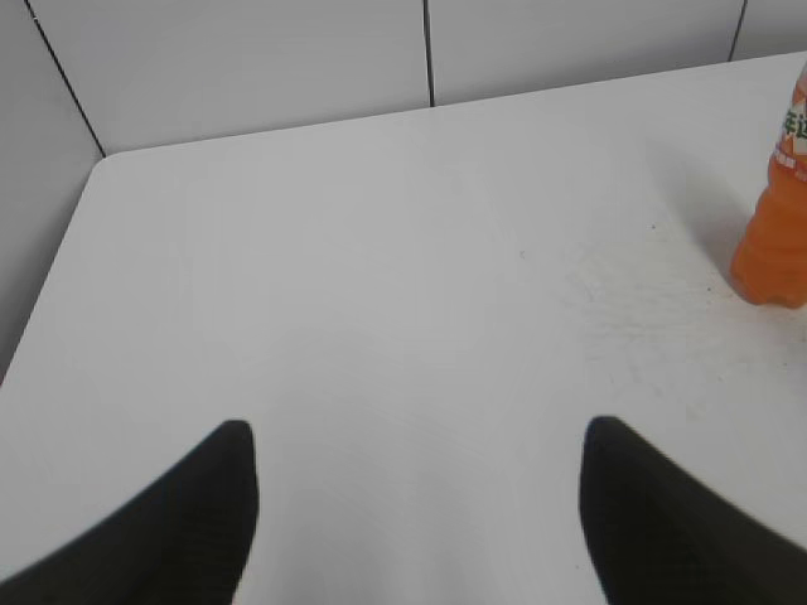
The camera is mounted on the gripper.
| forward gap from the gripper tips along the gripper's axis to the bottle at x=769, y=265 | 0.333m |
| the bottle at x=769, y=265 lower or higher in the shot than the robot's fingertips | higher |
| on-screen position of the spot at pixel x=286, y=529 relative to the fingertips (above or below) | below |
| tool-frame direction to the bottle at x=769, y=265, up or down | down |
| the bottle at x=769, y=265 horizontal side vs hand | right |
